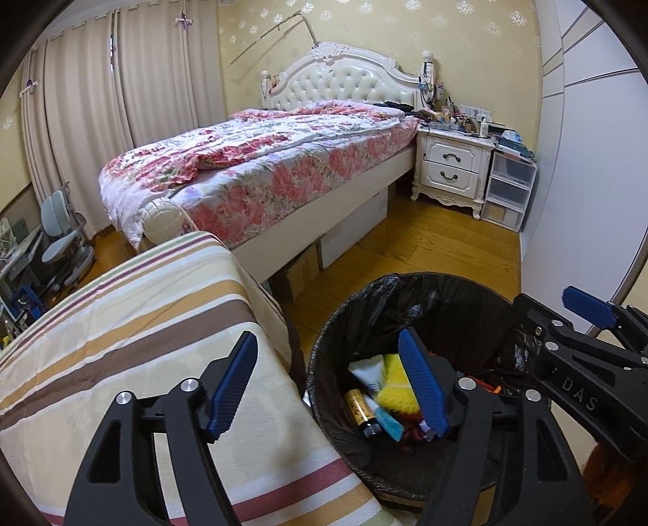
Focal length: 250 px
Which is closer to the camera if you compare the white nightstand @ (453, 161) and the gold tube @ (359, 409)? The gold tube is nearer the lens.
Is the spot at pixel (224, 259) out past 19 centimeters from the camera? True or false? true
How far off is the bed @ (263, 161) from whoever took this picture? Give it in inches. It's 24.8 inches away.
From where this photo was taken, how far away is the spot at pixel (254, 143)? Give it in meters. Looks like 0.690 meters.
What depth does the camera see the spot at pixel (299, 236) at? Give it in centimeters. About 85.9 centimeters from the camera.
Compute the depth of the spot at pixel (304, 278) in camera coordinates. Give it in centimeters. Somewhere near 104.8 centimeters.
